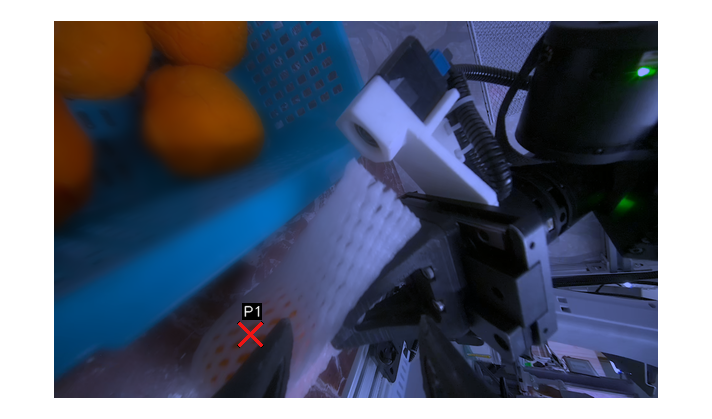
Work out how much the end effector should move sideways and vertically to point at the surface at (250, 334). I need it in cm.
left 5.3 / down 1.3
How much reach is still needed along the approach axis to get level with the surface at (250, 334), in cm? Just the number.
0.6
